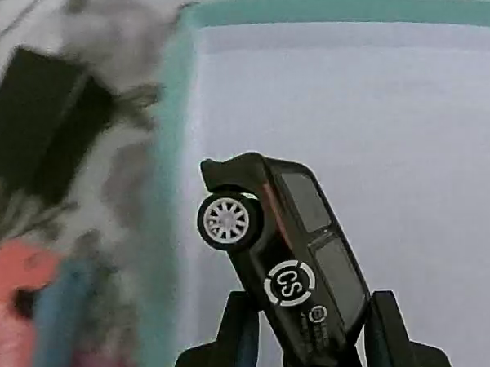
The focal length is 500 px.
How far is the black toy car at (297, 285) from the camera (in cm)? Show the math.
True size ~ 2.4 cm
Opposite edges: (260, 305), (353, 257)
Size in pixels = sqrt((353 - 260)**2 + (305 - 257)**2) = 105 px
Distance = focal length * true size / size in pixels = 500 * 2.4 / 105 = 11.4 cm
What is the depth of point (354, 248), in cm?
16.8
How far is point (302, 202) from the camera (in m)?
0.112
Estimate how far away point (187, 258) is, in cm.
16.9
